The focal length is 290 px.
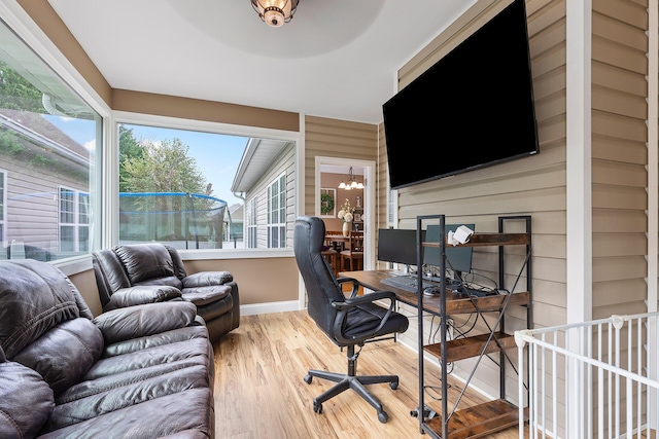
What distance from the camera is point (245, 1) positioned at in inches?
69.2

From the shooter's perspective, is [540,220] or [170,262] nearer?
[540,220]

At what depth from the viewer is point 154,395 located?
1230 millimetres

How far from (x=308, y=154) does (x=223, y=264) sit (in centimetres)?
185

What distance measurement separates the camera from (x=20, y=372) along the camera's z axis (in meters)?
1.05

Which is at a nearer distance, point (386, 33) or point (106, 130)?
point (386, 33)

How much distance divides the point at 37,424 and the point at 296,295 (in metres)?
3.11

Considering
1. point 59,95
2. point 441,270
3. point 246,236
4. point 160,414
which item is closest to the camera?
point 160,414

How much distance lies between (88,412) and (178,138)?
3193mm

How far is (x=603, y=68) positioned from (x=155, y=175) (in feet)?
13.5

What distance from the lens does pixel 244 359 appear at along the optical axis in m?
2.58

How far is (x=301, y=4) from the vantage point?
1767 millimetres

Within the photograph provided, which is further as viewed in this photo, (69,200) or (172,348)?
(69,200)

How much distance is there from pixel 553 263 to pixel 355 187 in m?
6.01

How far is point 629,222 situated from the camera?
1.66 meters

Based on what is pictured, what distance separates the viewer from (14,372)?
104 cm

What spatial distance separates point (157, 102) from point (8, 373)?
3222 mm

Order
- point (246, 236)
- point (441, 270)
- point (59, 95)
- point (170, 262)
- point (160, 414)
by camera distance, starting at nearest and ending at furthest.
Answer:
point (160, 414), point (441, 270), point (59, 95), point (170, 262), point (246, 236)

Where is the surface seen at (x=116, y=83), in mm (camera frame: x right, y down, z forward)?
(-2308, -1475, 3176)

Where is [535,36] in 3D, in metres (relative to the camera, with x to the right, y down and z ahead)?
(1.22, -1.09, 1.73)

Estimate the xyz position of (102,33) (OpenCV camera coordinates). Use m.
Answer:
(-1.83, -1.50, 2.36)

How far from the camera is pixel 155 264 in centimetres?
296

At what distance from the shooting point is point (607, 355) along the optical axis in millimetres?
1608
